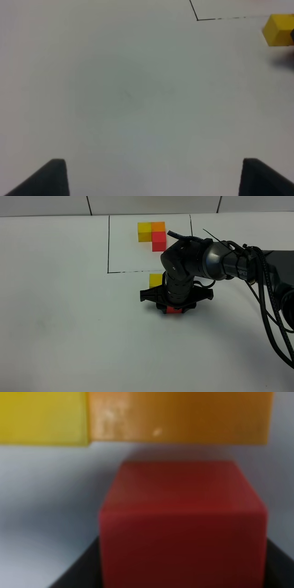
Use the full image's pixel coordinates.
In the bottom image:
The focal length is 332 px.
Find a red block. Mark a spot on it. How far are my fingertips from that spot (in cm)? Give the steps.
Where the fingertips would meet: pixel (170, 540), depth ≈ 12.0 cm
Red block: pixel (183, 522), depth ≈ 8.3 cm
Forward = object depth - fingertip depth = 8.3 - 12.0 = -3.7 cm
Right of the fingertips ≈ 0.2 cm
Down from the fingertips ≈ -1.4 cm
Total distance = √(forward² + right² + down²) = √((-3.7)² + 0.2² + (-1.4)²) = 4.0 cm
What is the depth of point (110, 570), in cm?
8.6
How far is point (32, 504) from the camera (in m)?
0.116
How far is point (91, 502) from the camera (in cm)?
11.5
